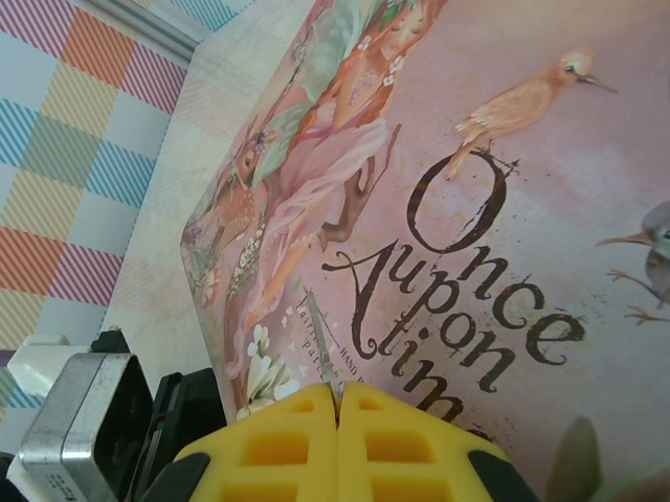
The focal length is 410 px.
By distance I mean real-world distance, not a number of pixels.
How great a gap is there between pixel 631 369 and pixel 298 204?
10.8cm

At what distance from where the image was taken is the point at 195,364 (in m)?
0.36

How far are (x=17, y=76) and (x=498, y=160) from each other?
0.73 meters

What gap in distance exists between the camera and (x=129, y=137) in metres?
0.68

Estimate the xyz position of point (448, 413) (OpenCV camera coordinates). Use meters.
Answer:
(0.024, 0.033, 0.084)

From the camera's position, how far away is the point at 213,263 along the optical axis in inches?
7.43

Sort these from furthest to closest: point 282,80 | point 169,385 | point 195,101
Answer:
point 195,101
point 169,385
point 282,80

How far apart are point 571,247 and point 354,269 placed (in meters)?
0.06

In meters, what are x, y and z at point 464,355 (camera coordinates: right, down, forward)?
(0.028, 0.021, 0.084)

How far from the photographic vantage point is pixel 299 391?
0.09 meters

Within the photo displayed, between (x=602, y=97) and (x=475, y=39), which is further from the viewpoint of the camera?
(x=475, y=39)

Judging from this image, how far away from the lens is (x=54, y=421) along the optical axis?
13.4 centimetres

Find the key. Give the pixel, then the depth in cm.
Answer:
[327,366], 11.5 cm

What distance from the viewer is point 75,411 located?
0.14 metres

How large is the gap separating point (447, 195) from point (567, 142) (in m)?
0.03

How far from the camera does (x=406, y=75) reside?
0.12m

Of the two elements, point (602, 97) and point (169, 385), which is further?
point (169, 385)

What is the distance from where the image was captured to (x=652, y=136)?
0.229 feet
